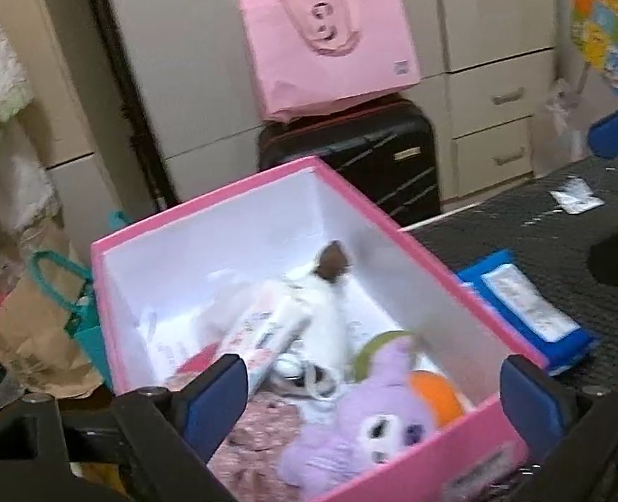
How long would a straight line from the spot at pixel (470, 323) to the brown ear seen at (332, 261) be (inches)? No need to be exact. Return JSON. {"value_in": 6}
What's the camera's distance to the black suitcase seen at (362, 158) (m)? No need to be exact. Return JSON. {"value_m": 1.00}
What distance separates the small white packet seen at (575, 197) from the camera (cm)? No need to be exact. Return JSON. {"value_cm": 49}
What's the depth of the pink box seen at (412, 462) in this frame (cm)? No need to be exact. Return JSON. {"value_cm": 22}
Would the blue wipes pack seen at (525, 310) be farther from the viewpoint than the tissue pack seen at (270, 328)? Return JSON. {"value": true}
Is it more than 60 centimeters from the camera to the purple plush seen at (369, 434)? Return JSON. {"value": false}
